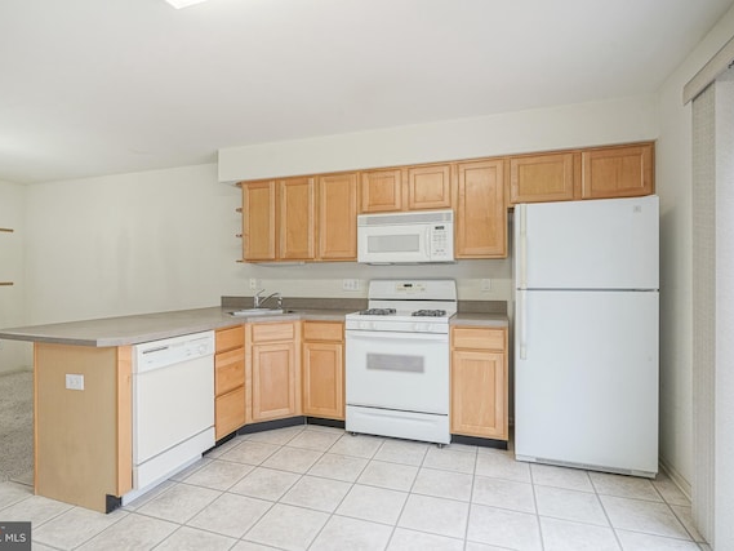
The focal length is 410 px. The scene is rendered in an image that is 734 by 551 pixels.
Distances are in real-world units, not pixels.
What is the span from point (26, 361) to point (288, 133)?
16.0ft

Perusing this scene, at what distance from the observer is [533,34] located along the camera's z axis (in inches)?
81.9

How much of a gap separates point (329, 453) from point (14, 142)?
12.7ft

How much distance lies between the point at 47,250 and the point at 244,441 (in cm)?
409

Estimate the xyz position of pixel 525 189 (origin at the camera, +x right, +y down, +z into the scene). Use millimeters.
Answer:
(1183, -646, 3095)

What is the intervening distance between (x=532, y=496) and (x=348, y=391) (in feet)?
4.72

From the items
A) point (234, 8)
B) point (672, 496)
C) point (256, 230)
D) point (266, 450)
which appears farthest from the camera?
point (256, 230)

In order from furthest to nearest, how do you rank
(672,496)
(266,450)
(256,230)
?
(256,230) > (266,450) > (672,496)

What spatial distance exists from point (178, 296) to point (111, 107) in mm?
2155

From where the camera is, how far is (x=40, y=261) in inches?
203

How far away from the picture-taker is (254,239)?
3.83 m

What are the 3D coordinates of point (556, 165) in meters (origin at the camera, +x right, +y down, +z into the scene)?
(1.38, -0.80, 3.03)

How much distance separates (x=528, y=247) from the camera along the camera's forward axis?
274 cm

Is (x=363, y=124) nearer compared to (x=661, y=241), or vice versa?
(x=661, y=241)

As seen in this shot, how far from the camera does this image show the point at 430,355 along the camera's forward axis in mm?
3027

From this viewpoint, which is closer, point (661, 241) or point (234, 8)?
point (234, 8)

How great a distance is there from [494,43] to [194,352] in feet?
8.31

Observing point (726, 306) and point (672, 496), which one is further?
point (672, 496)

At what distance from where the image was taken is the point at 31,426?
11.0ft

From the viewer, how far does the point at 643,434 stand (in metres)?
2.54

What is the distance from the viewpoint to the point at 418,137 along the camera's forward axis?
3.31m

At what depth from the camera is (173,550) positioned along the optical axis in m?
1.83

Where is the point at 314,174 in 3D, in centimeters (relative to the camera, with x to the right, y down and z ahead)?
(-47, -89, 362)
